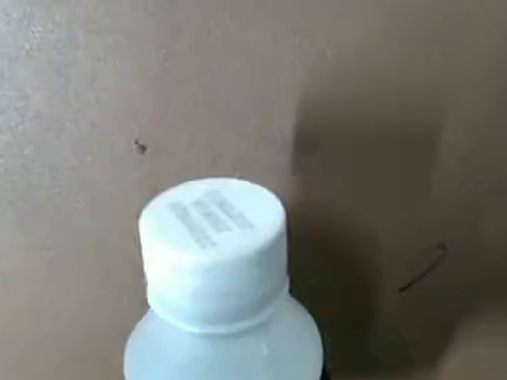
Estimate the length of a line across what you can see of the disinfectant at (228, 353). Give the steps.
Real span ≈ 4.2 cm
Edges: (125, 353), (321, 353)
Span in the image = 321 - 125 = 196 px
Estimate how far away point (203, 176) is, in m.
0.145
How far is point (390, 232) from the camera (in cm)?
14.6
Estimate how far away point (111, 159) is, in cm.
14.6
